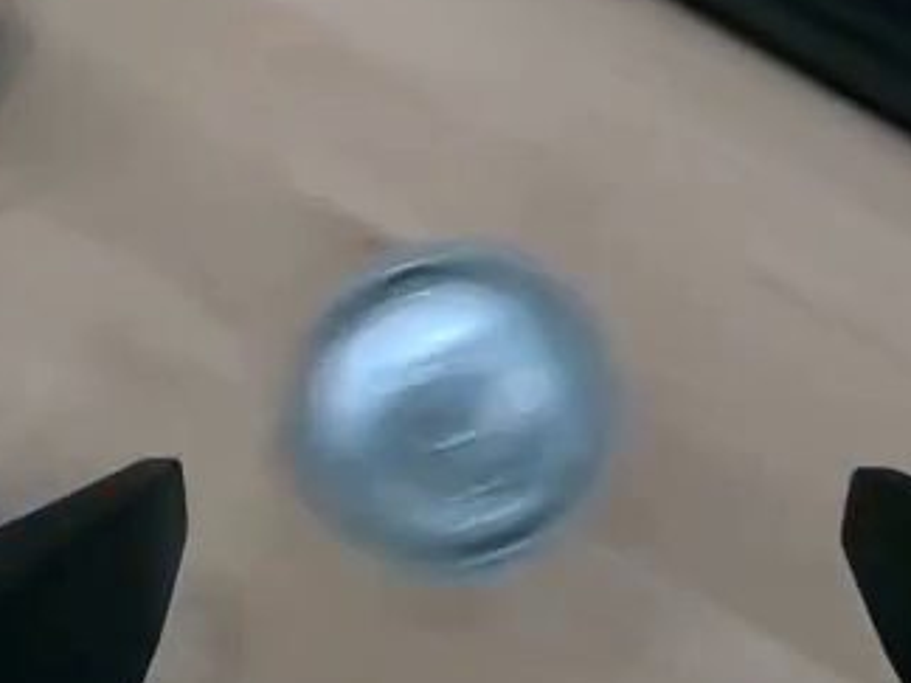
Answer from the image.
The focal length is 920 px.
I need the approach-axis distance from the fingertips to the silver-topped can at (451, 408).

2.0 inches

